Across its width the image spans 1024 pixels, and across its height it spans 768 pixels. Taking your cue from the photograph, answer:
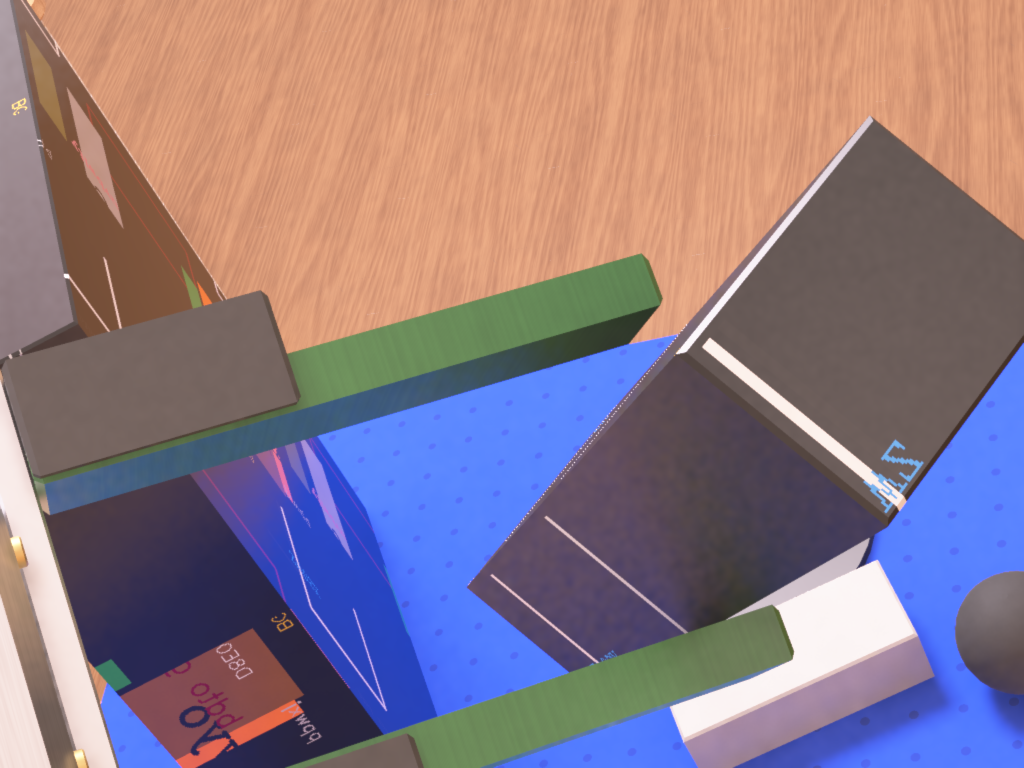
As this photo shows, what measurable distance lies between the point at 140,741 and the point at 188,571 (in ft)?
0.842

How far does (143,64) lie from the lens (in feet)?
9.477

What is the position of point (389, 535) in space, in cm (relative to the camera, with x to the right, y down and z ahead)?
(-5.0, 6.2, 83.6)

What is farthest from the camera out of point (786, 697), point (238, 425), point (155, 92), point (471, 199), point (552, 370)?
point (155, 92)

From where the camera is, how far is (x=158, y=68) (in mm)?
2865

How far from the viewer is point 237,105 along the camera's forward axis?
2.720m

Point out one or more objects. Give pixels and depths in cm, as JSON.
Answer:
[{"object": "box", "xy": [774, 414], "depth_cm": 26.3}]

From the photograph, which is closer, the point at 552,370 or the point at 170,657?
the point at 170,657

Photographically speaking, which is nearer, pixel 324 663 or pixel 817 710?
pixel 324 663

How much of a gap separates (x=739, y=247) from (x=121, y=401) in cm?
186.0

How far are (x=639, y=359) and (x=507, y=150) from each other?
1.598 metres

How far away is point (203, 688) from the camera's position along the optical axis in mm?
605

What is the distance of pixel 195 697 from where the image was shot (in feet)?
1.989

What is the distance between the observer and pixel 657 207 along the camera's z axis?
2249 millimetres

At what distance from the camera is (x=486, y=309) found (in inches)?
13.42

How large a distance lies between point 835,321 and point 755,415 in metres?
0.017

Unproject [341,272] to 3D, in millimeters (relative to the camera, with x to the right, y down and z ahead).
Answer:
(-198, -129, 2386)

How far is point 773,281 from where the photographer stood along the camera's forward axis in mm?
268
